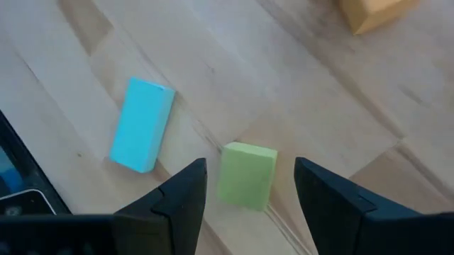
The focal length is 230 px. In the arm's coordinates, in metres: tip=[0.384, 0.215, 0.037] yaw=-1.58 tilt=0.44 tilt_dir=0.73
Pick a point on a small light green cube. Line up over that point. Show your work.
Small light green cube: pixel (247, 174)
Spot straight below the gripper: (260, 161)
Gap right in the image: about -0.008 m
Gap up in the image: about -0.008 m
Image right, in the arm's axes = (cos(yaw), sin(yaw)) = (cos(-1.58), sin(-1.58)) = (-0.009, -1.000)
Image up, in the arm's axes = (-sin(yaw), cos(yaw)) = (1.000, -0.009)
Move = gap right * image right + gap up * image up = -0.008 * (-0.009, -1.000) + (-0.008) * (1.000, -0.009) = (-0.008, 0.008) m
Target = tip + move = (0.384, 0.215) + (-0.008, 0.008) = (0.376, 0.223) m
Length of the move = sqrt((-0.008)^2 + 0.008^2) = 0.011 m
Already lined up (within 0.02 m)? 0.011 < 0.02, so yes
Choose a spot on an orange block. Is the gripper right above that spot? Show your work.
Orange block: pixel (378, 13)
Spot straight below the gripper: (260, 161)
Gap right in the image: about 0.055 m
Gap up in the image: about 0.074 m
Image right, in the arm's axes = (cos(yaw), sin(yaw)) = (cos(-1.58), sin(-1.58)) = (-0.009, -1.000)
Image up, in the arm's axes = (-sin(yaw), cos(yaw)) = (1.000, -0.009)
Move = gap right * image right + gap up * image up = 0.055 * (-0.009, -1.000) + 0.074 * (1.000, -0.009) = (0.074, -0.056) m
Target = tip + move = (0.384, 0.215) + (0.074, -0.056) = (0.458, 0.159) m
Length of the move = sqrt(0.074^2 + (-0.056)^2) = 0.093 m
Lined up (within 0.02 m)? 0.093 >= 0.02, so no
